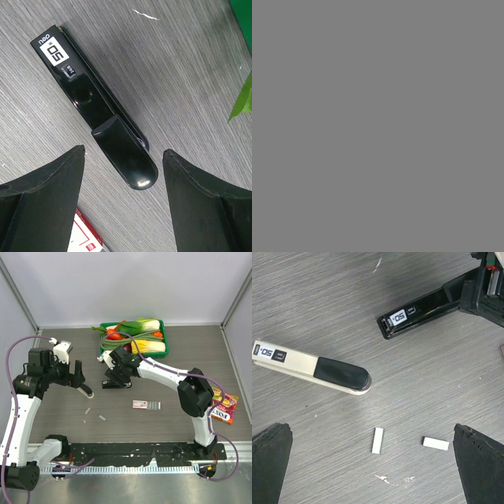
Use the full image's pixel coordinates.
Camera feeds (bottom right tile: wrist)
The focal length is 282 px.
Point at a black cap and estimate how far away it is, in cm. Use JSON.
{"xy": [342, 374], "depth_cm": 32.1}
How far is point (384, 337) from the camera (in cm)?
38.4
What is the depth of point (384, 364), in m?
0.39
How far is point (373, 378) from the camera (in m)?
0.38
